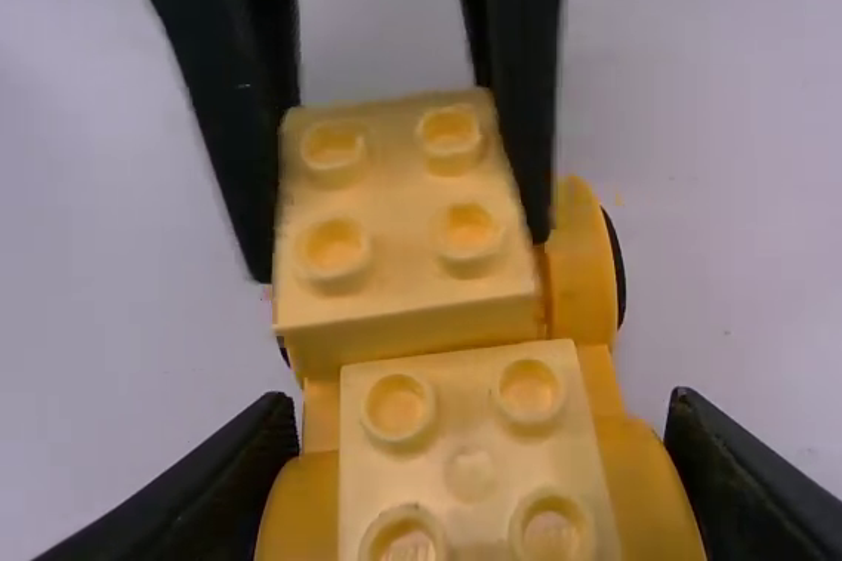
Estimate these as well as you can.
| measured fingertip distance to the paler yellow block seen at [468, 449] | 2.8 cm. |
